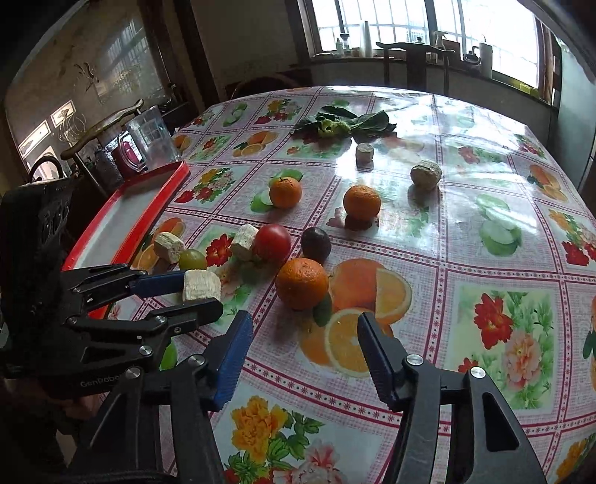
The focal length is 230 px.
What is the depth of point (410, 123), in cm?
30.7
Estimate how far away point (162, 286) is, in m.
0.162
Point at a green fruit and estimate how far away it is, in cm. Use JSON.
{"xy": [191, 259], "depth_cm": 19.4}
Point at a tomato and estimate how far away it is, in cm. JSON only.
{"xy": [272, 244], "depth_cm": 18.0}
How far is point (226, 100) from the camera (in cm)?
156.7
